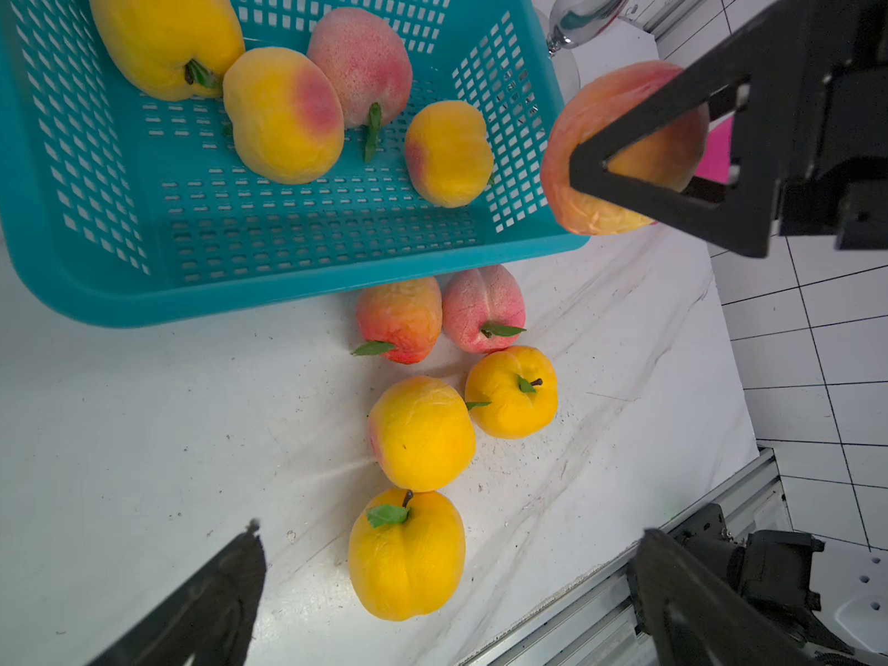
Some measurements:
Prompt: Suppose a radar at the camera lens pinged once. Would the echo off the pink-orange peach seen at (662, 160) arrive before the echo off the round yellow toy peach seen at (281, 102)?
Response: yes

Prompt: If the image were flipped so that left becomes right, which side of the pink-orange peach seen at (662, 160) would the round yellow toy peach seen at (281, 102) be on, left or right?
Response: right

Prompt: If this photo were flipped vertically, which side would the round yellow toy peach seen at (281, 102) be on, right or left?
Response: left

